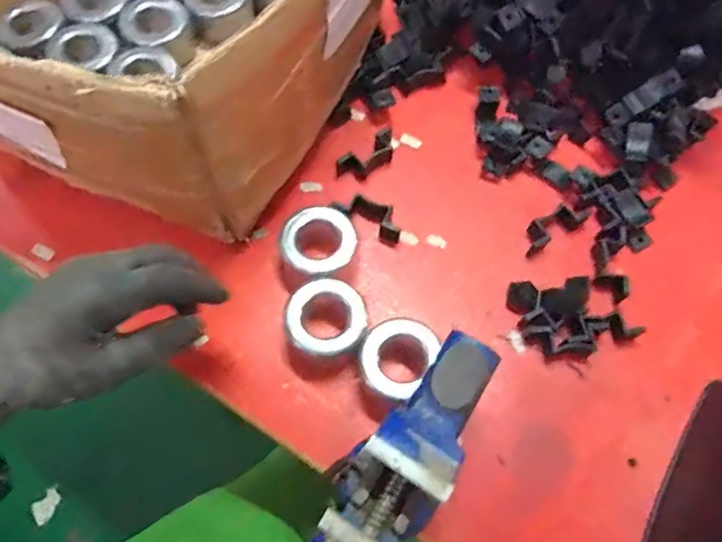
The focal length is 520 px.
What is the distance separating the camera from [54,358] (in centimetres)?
27.3

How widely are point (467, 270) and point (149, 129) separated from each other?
267mm

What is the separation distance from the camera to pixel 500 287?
1.431ft

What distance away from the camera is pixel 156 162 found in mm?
345

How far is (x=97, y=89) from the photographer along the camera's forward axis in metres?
0.29

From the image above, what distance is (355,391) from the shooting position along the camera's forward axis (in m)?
0.40

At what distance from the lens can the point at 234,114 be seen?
33.0 centimetres

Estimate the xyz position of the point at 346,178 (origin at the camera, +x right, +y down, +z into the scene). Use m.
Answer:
(-0.014, -0.084, 0.476)

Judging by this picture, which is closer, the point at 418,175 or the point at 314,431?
the point at 314,431

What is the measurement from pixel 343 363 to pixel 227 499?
0.23 metres

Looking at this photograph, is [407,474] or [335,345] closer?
[407,474]

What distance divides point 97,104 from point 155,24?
0.24 metres

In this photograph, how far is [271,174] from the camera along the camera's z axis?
0.41m

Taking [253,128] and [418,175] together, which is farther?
[418,175]

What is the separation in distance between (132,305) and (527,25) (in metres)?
0.41

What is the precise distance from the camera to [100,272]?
288 mm

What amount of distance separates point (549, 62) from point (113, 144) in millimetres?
379

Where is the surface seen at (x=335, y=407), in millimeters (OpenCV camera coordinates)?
(-20, 103, 388)

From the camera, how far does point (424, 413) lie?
0.31 meters

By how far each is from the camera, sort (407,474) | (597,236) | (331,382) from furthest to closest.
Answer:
(597,236)
(331,382)
(407,474)

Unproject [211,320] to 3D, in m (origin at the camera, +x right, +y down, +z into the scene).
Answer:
(-0.120, 0.040, 0.415)

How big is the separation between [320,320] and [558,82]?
1.028ft

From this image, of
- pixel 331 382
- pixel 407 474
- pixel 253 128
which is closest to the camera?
pixel 407 474
